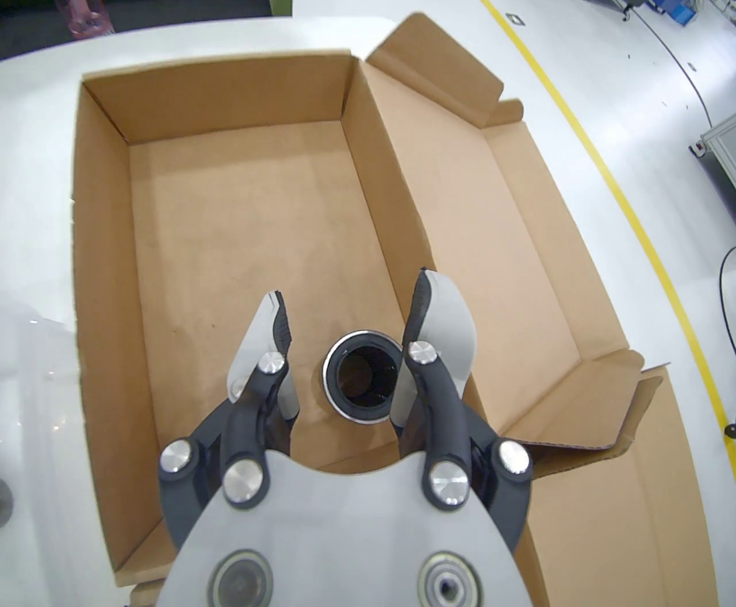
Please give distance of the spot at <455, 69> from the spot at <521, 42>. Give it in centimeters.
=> roughly 195.7 centimeters
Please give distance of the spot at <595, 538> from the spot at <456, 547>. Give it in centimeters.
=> roughly 24.3 centimeters
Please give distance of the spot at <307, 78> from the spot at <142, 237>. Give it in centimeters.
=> roughly 19.6 centimeters
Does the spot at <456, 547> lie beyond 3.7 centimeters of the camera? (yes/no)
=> yes
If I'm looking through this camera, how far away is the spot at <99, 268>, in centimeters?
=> Roughly 17.0 centimeters from the viewpoint.
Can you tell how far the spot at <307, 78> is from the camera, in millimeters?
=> Maybe 234 millimeters.
